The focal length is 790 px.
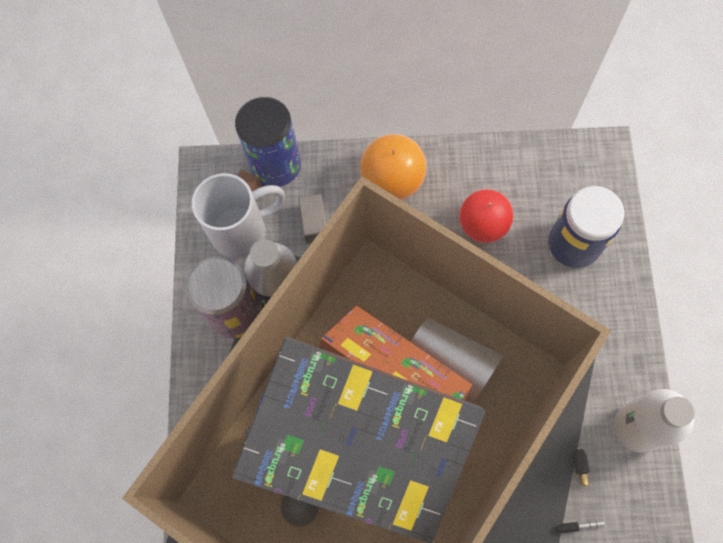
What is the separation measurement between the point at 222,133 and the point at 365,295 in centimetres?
52.0

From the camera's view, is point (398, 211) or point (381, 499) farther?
point (398, 211)

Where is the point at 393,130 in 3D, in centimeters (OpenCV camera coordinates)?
(5.5, -24.2, 136.1)

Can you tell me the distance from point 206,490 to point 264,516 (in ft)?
0.242

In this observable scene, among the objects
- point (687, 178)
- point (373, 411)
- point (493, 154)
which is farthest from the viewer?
point (687, 178)

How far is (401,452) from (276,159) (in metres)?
0.381

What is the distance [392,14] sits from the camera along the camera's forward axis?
3.451 feet

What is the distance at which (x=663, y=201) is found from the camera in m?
1.774

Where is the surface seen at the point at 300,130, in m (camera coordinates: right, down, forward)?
(-0.104, -0.240, 1.349)

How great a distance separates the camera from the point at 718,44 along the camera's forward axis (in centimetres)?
189.3

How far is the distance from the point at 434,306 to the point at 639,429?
0.273m

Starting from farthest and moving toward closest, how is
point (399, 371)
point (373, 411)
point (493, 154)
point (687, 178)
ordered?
point (687, 178) > point (493, 154) > point (399, 371) > point (373, 411)

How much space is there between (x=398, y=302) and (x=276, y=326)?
0.180 meters

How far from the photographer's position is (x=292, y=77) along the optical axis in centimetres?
118.9

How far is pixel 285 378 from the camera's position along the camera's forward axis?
0.761 metres

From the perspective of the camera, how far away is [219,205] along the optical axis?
99.0 centimetres

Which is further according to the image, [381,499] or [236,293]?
[236,293]

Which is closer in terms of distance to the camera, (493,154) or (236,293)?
(236,293)

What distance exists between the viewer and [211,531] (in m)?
0.863

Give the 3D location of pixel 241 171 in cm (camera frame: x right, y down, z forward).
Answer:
(-15.2, -12.7, 100.4)

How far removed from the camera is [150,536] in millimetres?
1587

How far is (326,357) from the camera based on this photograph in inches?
30.06

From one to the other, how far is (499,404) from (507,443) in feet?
0.149
